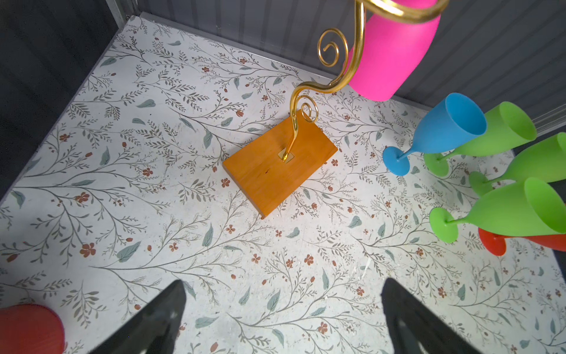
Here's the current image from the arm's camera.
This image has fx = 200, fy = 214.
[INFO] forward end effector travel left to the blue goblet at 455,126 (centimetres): 26.2
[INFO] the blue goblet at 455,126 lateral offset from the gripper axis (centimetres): 28.2 to the right
